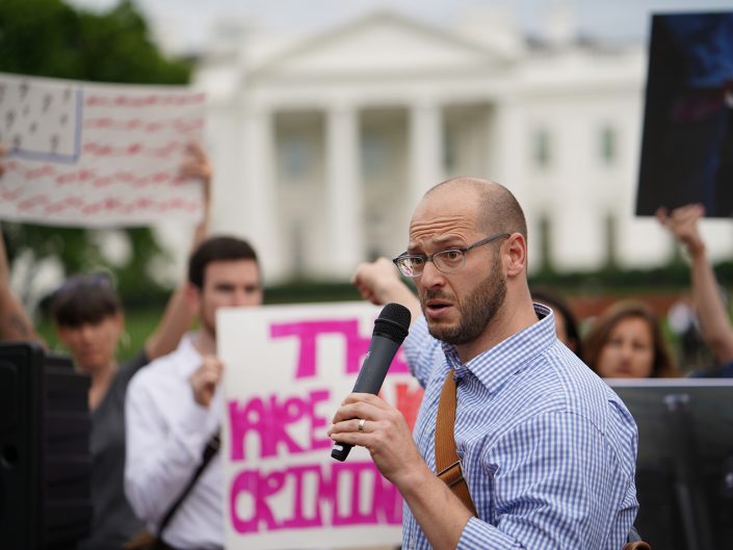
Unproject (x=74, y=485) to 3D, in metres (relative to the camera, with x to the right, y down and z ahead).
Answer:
(-0.86, 0.62, 3.04)

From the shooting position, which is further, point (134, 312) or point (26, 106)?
point (134, 312)

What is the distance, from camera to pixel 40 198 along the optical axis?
170 inches

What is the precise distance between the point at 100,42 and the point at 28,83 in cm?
2684

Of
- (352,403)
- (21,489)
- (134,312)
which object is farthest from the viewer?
(134,312)

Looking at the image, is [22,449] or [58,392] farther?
[58,392]

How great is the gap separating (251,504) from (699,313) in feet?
5.85

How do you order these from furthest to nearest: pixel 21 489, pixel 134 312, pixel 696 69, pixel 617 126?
pixel 617 126, pixel 134 312, pixel 696 69, pixel 21 489

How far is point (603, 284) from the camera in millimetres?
40906

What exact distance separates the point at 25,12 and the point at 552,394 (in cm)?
2856

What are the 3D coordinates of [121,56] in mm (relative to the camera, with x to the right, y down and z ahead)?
(-7060, -6282, 29609)

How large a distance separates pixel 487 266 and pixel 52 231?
2805 cm

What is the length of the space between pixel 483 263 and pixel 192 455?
1488mm

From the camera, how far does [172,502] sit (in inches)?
127

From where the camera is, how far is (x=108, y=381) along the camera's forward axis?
4.12m

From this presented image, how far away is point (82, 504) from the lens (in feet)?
10.0

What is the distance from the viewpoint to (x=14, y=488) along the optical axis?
96.3 inches

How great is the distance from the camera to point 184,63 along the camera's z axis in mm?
34125

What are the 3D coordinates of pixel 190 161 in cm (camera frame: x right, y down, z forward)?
(-76, -49, 448)

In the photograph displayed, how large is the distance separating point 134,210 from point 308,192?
54.0 m

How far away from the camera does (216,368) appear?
3.18 meters

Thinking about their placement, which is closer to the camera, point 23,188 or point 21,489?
point 21,489

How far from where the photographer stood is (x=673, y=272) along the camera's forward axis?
40906 millimetres
